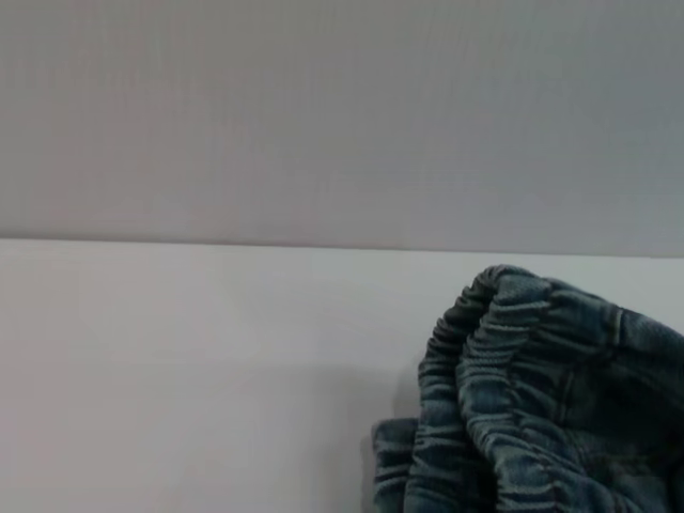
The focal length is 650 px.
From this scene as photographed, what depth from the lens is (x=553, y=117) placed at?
0.32 metres

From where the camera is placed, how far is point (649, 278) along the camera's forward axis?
368mm

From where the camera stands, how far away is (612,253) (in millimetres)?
379

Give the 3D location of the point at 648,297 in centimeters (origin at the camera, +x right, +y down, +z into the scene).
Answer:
(17.0, 2.0, 35.5)

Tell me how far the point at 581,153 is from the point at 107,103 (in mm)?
233

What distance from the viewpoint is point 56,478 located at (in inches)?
9.98

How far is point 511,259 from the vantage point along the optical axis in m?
0.37

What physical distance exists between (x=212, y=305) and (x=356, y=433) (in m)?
0.10

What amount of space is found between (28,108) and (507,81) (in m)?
0.22

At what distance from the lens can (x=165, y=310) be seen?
321 millimetres

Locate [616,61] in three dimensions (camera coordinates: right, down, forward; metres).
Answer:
(0.128, -0.090, 0.298)

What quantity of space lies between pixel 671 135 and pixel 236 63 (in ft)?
0.71

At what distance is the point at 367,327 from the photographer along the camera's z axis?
12.72 inches

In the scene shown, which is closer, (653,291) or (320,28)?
(320,28)

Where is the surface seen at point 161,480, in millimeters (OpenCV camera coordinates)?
(-67, 86, 256)

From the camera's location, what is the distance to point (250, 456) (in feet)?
0.88

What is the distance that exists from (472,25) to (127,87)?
0.16 m

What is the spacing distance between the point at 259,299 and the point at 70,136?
0.12m

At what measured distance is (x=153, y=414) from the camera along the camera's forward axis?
27.8 centimetres
